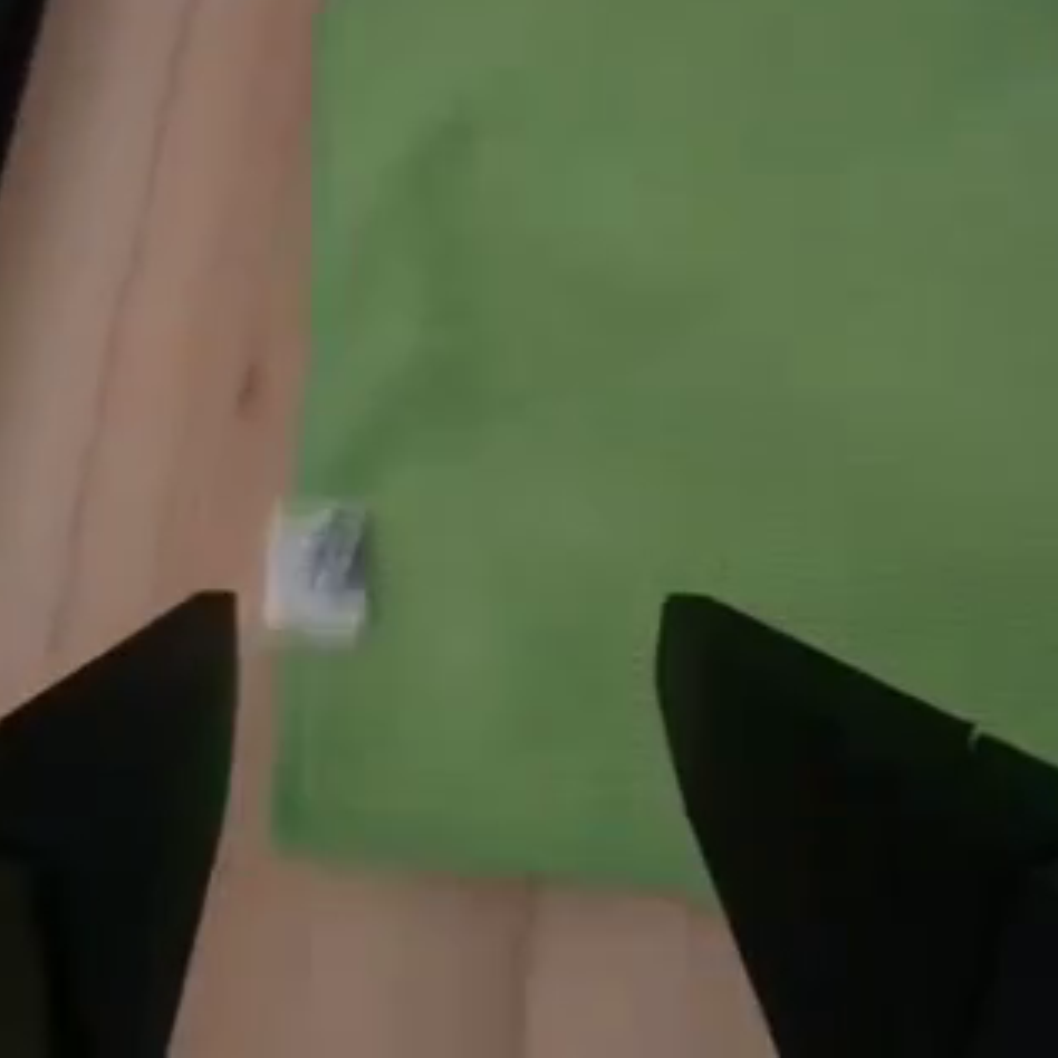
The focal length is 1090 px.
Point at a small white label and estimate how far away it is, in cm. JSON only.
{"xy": [319, 570], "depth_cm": 19.0}
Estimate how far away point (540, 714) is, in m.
0.178
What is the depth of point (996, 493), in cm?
17.1
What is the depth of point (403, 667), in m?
0.184
